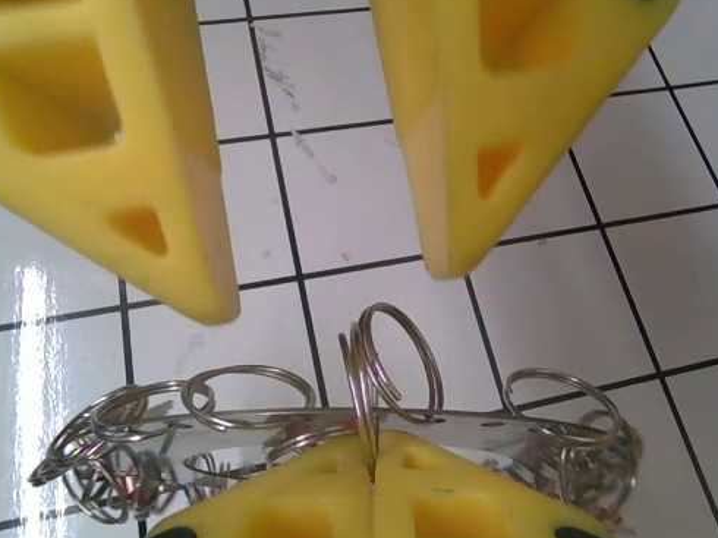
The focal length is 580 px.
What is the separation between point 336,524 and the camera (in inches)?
2.61

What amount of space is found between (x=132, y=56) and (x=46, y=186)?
0.016 metres

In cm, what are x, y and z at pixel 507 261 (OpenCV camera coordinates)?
(9.3, -0.5, 36.2)

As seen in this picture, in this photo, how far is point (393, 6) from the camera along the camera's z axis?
7.3 cm

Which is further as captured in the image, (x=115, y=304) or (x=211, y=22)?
(x=211, y=22)

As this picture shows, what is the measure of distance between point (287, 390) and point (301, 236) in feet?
0.303

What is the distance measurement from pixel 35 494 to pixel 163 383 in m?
0.079

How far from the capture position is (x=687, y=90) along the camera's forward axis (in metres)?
0.431

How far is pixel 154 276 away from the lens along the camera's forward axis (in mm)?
62

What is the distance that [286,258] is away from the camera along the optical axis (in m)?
0.345

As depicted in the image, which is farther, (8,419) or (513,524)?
(8,419)

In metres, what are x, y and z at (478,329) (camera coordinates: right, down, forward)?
(0.071, 0.035, 0.344)

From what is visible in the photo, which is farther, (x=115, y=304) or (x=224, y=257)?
(x=115, y=304)

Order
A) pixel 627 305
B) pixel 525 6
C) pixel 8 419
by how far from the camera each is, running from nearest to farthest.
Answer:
pixel 525 6 → pixel 8 419 → pixel 627 305

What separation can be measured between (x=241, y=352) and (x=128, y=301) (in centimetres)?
7.0

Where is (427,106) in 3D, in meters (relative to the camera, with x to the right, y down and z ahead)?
(0.008, -0.018, 0.064)

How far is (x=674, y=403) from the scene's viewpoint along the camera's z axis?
34.1 cm

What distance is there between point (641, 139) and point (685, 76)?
0.256 feet

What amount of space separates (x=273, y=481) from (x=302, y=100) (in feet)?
1.126

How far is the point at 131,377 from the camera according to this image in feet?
1.020

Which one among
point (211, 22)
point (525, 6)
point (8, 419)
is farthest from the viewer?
point (211, 22)

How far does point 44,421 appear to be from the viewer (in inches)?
11.74

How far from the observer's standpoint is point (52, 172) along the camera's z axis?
0.055 m
